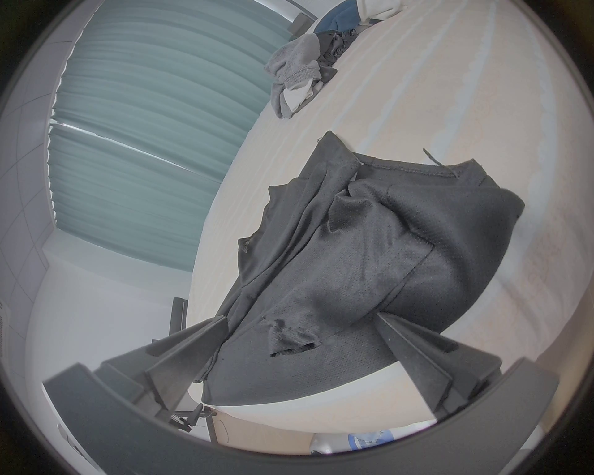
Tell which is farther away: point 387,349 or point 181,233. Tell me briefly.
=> Looking at point 387,349 and point 181,233, the one further back is point 181,233.
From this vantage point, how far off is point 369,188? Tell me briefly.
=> From the viewpoint of this photo, point 369,188 is 4.4 inches away.
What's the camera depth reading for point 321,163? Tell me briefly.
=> From where the picture was taken, point 321,163 is about 5.7 inches away.
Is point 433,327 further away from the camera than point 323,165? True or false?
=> False.
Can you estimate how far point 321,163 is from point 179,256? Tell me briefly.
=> The Euclidean distance from point 179,256 to point 321,163 measures 98.3 inches.
